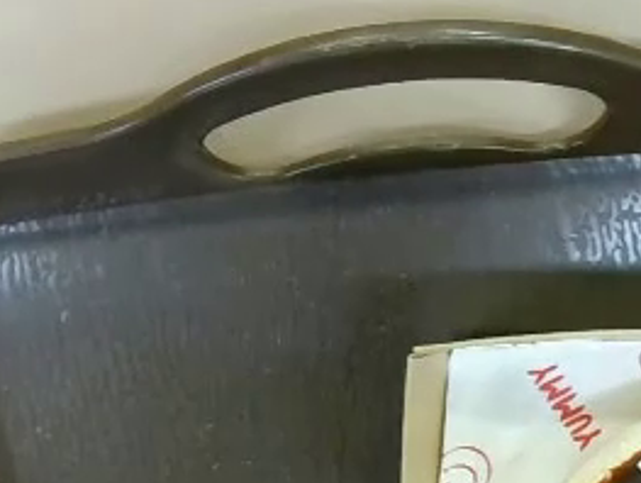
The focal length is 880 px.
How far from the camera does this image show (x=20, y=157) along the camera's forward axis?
0.19 metres

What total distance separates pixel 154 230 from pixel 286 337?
41 mm

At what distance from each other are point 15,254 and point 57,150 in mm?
44

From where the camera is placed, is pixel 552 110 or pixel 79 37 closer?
pixel 552 110

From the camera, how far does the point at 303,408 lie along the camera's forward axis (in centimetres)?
21.6

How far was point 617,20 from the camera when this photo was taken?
187mm

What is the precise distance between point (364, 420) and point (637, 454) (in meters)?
0.07

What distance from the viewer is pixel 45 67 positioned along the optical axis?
0.21 m

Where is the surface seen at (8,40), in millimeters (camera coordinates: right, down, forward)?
(-79, -51, 210)

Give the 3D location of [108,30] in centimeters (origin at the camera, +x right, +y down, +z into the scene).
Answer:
(-5.2, -5.1, 20.6)

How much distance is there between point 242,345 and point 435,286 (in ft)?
0.16

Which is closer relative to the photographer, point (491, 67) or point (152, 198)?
point (491, 67)

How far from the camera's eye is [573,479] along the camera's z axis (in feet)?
0.60

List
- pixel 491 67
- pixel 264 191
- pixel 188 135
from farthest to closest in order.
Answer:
pixel 264 191 → pixel 188 135 → pixel 491 67

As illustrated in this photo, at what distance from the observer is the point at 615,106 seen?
0.564 ft

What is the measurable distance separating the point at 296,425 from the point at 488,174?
78mm

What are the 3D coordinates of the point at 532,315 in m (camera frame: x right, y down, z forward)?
(0.049, 0.017, 0.200)

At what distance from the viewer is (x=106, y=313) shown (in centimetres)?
21.9

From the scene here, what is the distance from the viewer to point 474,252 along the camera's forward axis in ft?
0.66

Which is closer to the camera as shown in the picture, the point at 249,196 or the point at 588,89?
the point at 588,89

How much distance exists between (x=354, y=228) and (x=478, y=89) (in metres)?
0.04

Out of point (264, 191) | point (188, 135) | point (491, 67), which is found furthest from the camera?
point (264, 191)

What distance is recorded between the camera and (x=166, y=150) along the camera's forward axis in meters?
0.19
